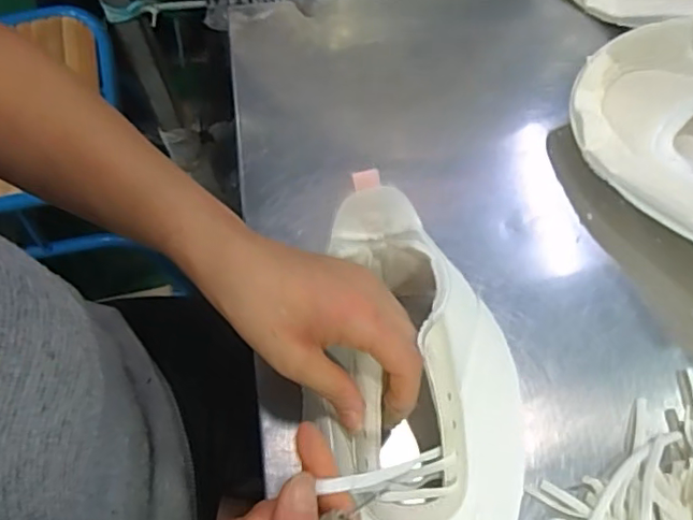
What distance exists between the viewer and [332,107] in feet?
1.706

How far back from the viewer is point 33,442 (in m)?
0.244

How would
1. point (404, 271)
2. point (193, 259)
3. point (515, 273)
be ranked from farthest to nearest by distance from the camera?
point (515, 273) → point (404, 271) → point (193, 259)

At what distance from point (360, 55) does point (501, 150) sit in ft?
0.474

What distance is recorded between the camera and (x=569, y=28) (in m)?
0.536

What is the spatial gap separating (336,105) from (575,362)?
10.73 inches

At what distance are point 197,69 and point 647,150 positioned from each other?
3.946 feet

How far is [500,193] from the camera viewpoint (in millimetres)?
477

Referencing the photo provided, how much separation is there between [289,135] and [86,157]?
190mm

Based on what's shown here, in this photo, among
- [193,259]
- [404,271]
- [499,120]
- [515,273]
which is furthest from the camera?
[499,120]

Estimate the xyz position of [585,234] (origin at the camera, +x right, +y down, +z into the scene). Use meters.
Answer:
(0.176, -0.017, 0.471)

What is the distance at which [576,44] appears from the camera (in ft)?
1.732

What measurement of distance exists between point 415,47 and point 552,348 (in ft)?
0.889

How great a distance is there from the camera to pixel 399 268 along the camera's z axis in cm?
41.4

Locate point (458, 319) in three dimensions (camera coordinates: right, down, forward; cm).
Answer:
(6.6, 3.6, 36.9)

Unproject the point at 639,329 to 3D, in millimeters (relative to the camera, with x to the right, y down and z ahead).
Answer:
(205, 50, 439)

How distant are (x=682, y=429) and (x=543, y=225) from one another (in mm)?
169

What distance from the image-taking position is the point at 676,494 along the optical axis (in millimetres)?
379

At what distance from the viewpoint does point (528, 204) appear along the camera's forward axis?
0.475 m

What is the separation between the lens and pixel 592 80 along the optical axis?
48.2 cm

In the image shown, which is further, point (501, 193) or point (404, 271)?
point (501, 193)

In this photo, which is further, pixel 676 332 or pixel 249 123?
pixel 249 123
